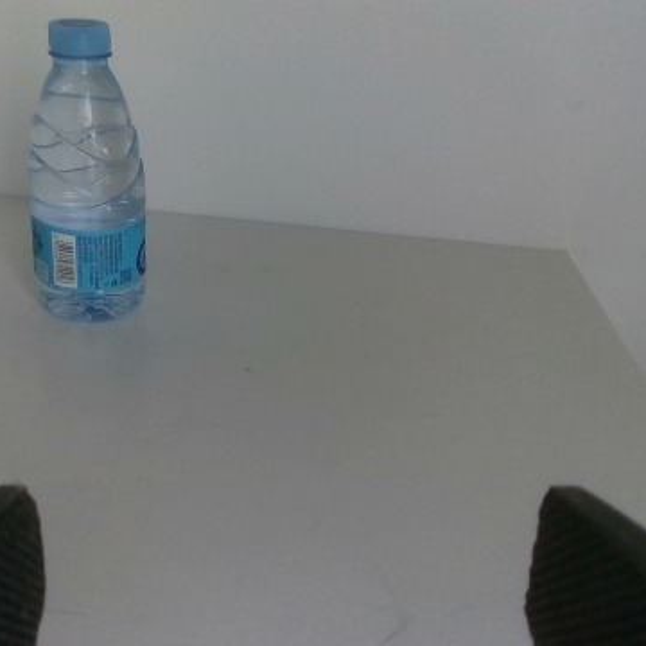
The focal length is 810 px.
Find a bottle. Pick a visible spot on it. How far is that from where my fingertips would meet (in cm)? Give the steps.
Where the fingertips would meet: at (287, 545), depth ≈ 11.9 cm
Bottle: at (88, 173), depth ≈ 45.2 cm
Forward = object depth - fingertip depth = 45.2 - 11.9 = 33.3 cm
Right of the fingertips ≈ -9.0 cm
Down from the fingertips ≈ -11.8 cm
Distance = √(forward² + right² + down²) = √(33.3² + (-9.0)² + (-11.8)²) = 36.5 cm
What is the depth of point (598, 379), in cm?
48.2
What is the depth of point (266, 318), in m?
0.520
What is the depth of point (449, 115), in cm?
60.2
